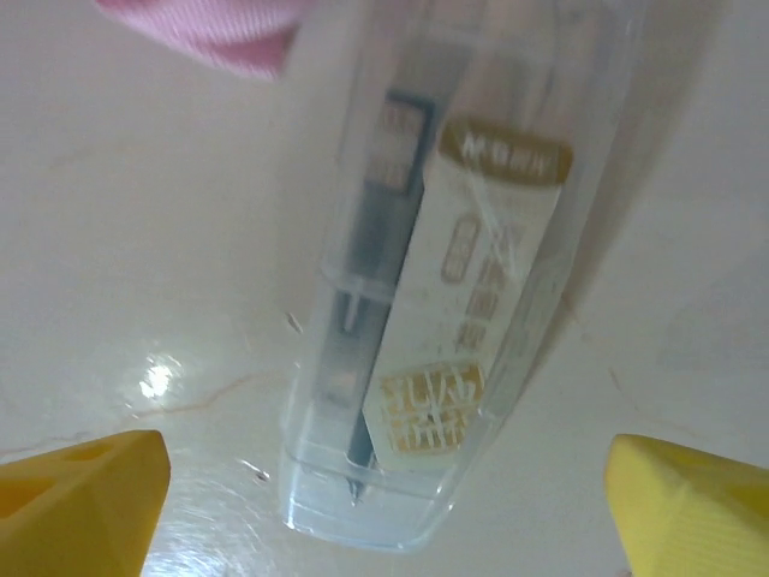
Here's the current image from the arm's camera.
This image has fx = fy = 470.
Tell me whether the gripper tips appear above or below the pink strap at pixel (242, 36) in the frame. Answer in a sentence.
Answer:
The gripper tips appear below the pink strap at pixel (242, 36) in the frame.
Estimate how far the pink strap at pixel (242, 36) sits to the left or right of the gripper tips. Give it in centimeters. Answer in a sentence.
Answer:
The sideways correction needed to align the end effector with the pink strap at pixel (242, 36) is 2.7 centimeters left.
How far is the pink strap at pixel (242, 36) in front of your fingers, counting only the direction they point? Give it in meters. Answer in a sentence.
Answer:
To be level with the pink strap at pixel (242, 36), the gripper must still advance 0.027 meters.
